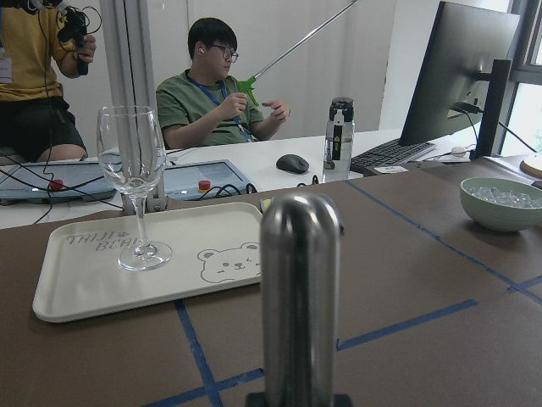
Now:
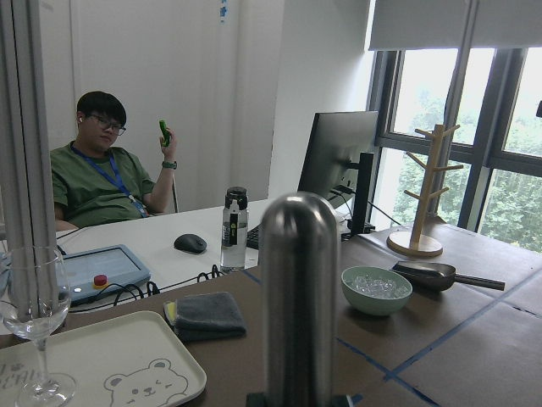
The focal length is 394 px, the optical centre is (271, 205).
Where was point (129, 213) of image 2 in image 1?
[237, 140]
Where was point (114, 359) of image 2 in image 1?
[209, 237]
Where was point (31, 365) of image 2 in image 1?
[135, 233]
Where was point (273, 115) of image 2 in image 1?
[390, 43]
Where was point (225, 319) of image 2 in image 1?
hidden
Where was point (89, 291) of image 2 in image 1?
[194, 194]
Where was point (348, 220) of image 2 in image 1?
[471, 151]
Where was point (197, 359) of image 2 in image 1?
hidden
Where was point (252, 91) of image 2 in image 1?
[367, 18]
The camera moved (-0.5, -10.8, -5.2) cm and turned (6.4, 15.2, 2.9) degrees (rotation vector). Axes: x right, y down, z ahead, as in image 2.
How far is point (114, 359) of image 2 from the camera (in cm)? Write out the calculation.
Match in image 1: (209, 237)
Lens distortion: small
Without the rotation = (209, 237) rotated by (-6.4, -15.2, -2.9) degrees = (95, 293)
Disparity in y = 293 - 359 = -66 px
Pixels from centre = 293 - 205 = 88 px
Depth = (focal length · move down - pixels from centre · move ahead) / disparity = (394 · (-10.8) - 88 · (-5.2)) / (-66) = (-4255.2 - (-457.6)) / (-66) = -3797.6 / (-66) = 57.5 cm
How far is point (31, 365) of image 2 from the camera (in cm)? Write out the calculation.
Match in image 1: (135, 233)
Lens distortion: small
Without the rotation = (135, 233) rotated by (-6.4, -15.2, -2.9) degrees = (2, 296)
Disparity in y = 296 - 365 = -69 px
Pixels from centre = 296 - 205 = 91 px
Depth = (focal length · move down - pixels from centre · move ahead) / disparity = (394 · (-10.8) - 91 · (-5.2)) / (-69) = (-4255.2 - (-473.2)) / (-69) = -3782 / (-69) = 54.8 cm
